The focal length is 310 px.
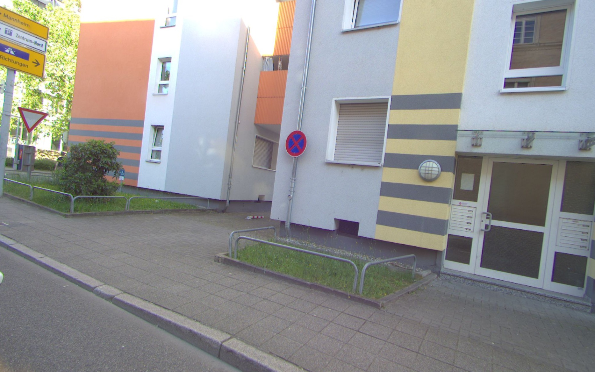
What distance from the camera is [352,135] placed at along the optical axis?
22.8ft

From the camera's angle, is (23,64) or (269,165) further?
(269,165)

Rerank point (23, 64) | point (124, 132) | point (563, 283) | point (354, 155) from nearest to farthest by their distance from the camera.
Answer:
point (563, 283)
point (354, 155)
point (23, 64)
point (124, 132)

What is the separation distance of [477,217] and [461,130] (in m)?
1.59

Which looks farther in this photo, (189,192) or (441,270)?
(189,192)

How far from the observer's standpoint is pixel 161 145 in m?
13.8

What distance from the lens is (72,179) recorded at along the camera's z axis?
912 centimetres

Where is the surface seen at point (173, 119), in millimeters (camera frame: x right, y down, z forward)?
(-5128, -2647, 13072)

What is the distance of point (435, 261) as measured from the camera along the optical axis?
584 cm

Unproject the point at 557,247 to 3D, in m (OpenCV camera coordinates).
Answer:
(4.32, 0.99, 5.19)

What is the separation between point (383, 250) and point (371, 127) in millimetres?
2512

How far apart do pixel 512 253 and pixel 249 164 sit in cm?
991

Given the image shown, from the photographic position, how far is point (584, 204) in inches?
200

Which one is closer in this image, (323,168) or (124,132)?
(323,168)

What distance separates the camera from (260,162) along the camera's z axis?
1467 cm

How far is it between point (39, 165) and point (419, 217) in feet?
119

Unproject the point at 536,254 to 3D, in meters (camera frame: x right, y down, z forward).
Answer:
(4.08, 1.13, 5.32)

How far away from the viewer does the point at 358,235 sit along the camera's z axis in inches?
269

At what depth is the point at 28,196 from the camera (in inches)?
377

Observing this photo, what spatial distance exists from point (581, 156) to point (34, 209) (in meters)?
12.2

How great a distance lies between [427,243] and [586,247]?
2.37 metres

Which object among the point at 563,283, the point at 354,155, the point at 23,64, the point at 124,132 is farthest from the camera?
the point at 124,132

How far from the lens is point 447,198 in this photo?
5655mm
